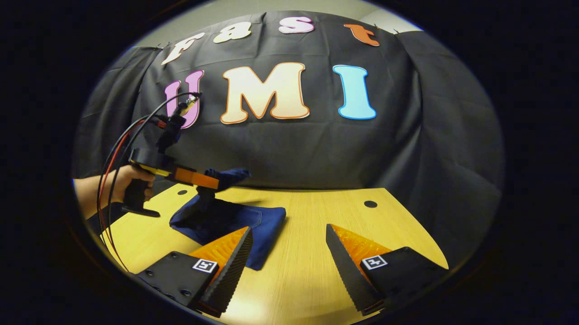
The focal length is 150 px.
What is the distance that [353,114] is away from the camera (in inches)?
20.20

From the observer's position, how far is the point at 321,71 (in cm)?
47.2

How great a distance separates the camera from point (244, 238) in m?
0.12

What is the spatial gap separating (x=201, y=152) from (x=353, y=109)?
711 mm

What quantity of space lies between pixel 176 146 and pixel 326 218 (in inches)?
31.04

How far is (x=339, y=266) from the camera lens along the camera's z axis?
92mm

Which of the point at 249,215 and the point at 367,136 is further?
the point at 367,136

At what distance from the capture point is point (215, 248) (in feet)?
0.30

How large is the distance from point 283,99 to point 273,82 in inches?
3.89

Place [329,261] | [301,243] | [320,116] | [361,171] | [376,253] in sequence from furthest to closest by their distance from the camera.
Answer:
[361,171]
[320,116]
[301,243]
[329,261]
[376,253]

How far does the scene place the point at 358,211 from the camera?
0.46 m

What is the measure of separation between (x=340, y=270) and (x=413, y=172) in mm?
836

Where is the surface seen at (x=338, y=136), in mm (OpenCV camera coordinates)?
(192, -134, 546)

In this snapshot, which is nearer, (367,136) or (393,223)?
(393,223)

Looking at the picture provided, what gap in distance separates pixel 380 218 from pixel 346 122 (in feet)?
1.41

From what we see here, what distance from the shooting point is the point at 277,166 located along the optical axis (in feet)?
1.99

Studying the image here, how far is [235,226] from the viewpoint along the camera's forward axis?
36.7 centimetres

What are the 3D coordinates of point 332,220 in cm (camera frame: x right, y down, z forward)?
(13.6, 20.0, 42.3)

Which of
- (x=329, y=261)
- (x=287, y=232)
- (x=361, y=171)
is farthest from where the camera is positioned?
(x=361, y=171)

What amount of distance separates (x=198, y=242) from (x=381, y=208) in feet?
2.06

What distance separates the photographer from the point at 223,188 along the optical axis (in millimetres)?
399

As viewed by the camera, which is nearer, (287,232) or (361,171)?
(287,232)

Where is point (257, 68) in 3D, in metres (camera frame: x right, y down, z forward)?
(-0.139, -0.469, 0.467)
